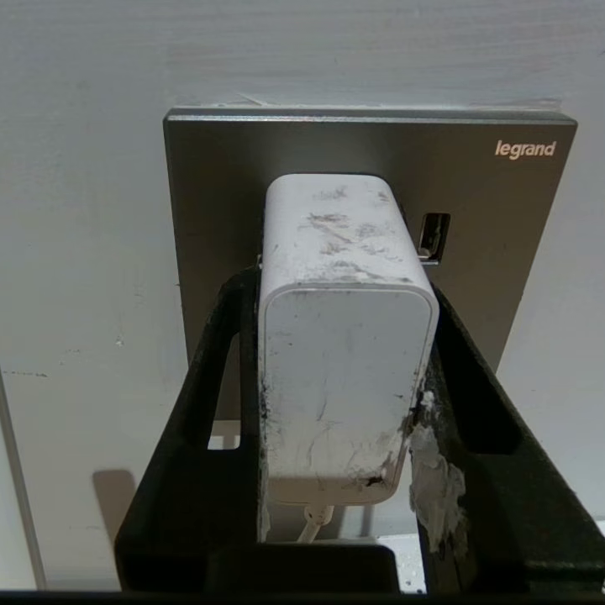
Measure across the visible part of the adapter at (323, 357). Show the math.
Actual span ≈ 2.9 cm
Edge pixels: (258, 357), (428, 357)
Span in the image = 428 − 258 = 170 px
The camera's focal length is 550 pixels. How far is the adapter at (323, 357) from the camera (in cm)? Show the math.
Distance = focal length × actual span / span in the image = 550 × 2.9 / 170 = 9.4 cm
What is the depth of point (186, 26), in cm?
10.8
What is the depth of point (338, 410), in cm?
9.9
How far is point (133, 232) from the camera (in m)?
0.14
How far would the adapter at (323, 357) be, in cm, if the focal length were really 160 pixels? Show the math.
Distance = focal length × actual span / span in the image = 160 × 2.9 / 170 = 2.7 cm
